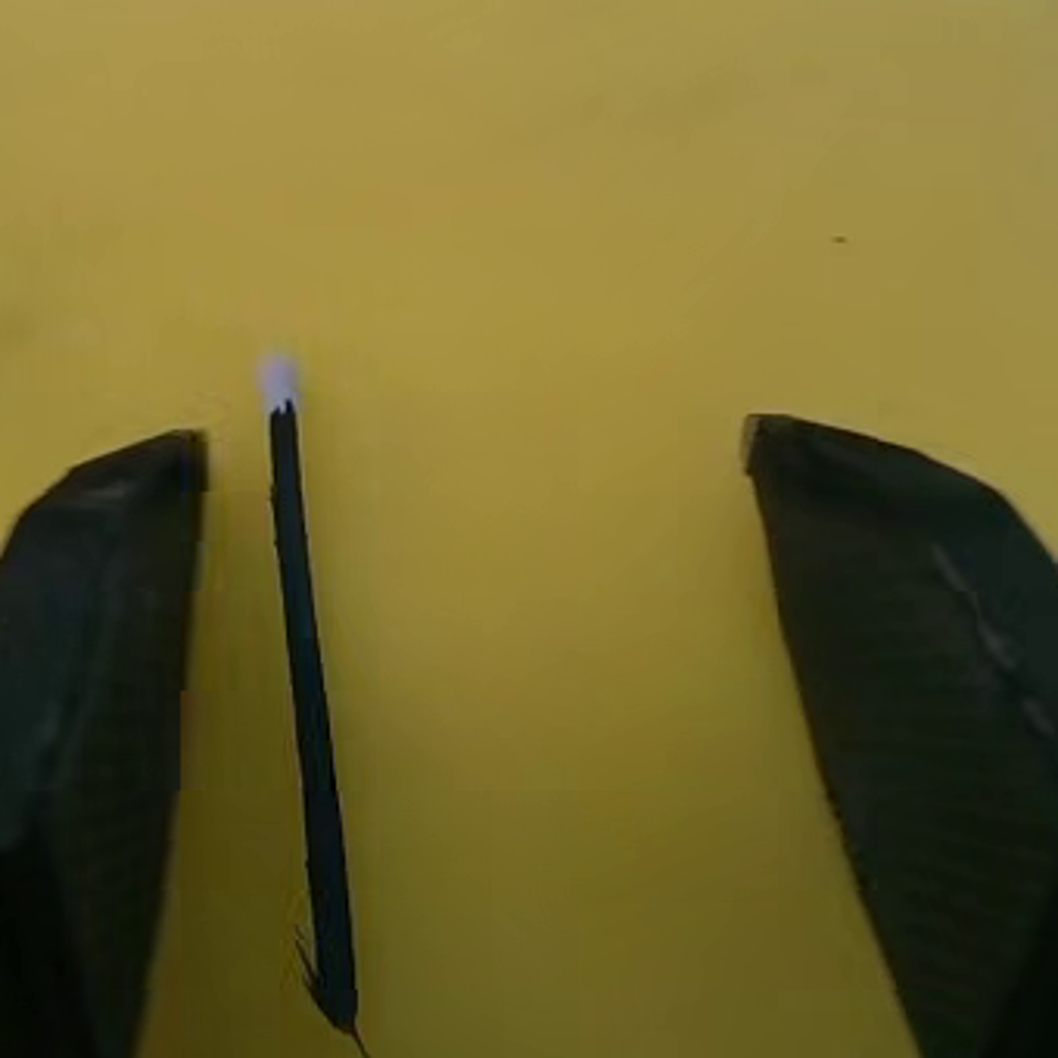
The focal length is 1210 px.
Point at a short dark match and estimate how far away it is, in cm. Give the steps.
Location: (303, 717)
Opposite edges: (268, 356), (336, 1028)
Size in pixels = sqrt((336 - 268)**2 + (1028 - 356)**2) = 675 px
True size ~ 5.6 cm
Distance from the camera = focal length * true size / size in pixels = 1210 * 5.6 / 675 = 10.0 cm
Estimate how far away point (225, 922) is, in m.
0.082
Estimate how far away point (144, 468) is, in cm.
9.8
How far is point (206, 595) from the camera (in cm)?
9.9
